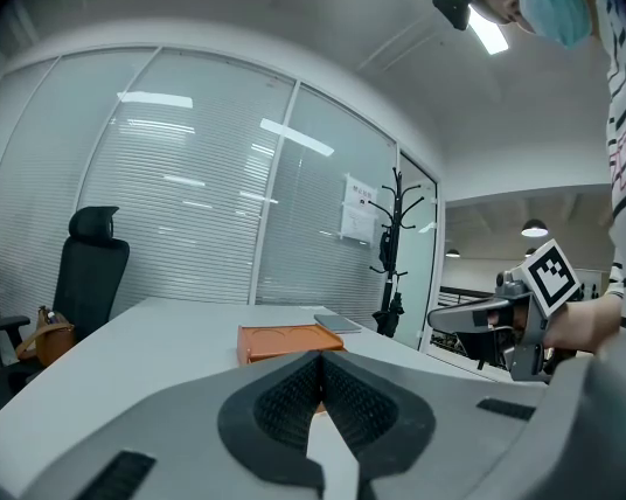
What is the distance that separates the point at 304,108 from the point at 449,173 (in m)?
2.260

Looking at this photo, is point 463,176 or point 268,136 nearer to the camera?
point 268,136

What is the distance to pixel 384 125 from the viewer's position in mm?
1592

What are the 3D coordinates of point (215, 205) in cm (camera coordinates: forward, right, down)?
(90.3, -53.6, -25.4)

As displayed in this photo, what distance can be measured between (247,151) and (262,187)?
250 millimetres

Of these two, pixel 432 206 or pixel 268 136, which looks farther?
pixel 432 206

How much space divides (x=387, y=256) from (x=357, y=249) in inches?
10.26

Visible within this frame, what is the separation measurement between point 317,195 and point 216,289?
86.3 centimetres

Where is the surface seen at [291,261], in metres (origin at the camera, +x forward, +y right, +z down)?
(1.100, -0.136, 0.069)

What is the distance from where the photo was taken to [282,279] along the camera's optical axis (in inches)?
42.08

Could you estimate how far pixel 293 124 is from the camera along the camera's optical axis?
1127 mm

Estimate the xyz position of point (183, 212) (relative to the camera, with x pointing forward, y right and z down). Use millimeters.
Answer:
(825, -686, -212)

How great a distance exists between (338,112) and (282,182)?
0.876m

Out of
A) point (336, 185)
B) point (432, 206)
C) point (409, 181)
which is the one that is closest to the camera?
point (336, 185)

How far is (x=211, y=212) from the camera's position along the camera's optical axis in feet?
2.935

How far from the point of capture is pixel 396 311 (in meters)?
1.008

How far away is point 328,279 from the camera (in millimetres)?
1220

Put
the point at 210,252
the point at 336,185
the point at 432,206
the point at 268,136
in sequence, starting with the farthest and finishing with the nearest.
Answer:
1. the point at 432,206
2. the point at 336,185
3. the point at 268,136
4. the point at 210,252

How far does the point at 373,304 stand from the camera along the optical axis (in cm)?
141.3

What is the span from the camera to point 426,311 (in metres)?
1.875

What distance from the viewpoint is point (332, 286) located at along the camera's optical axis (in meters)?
1.230

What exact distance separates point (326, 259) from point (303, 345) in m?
0.846

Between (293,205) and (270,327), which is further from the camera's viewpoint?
(293,205)
